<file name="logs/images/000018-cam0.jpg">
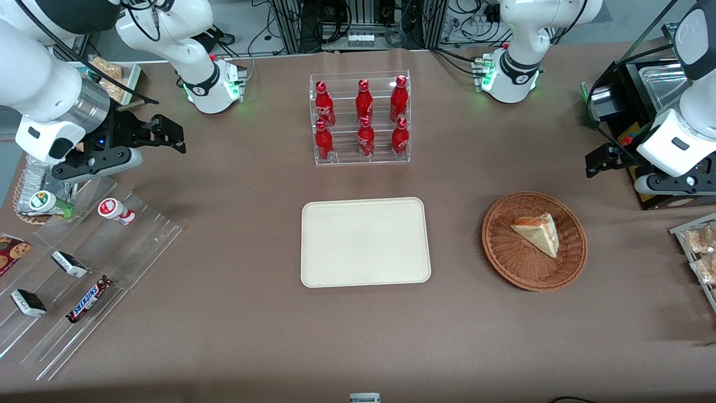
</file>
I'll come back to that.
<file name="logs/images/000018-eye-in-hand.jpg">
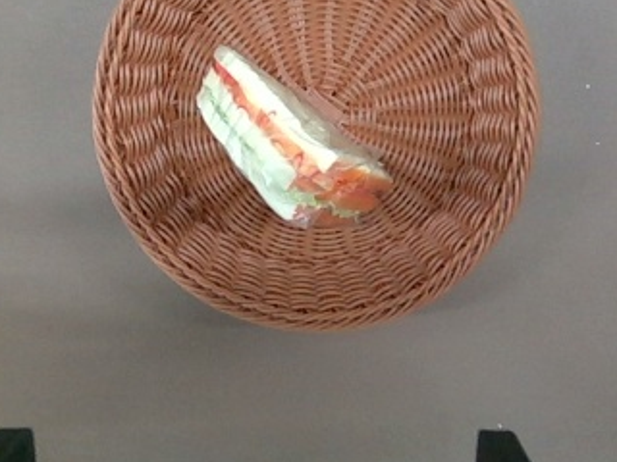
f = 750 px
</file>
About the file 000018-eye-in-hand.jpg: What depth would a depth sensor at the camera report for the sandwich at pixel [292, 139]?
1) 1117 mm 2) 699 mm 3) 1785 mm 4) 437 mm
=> 4)
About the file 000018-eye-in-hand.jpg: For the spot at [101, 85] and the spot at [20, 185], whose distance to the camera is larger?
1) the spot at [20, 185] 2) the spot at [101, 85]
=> 1)
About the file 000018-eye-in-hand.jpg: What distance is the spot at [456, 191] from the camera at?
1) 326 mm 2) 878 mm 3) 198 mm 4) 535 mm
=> 4)
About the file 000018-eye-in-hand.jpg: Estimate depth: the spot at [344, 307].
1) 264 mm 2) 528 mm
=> 2)
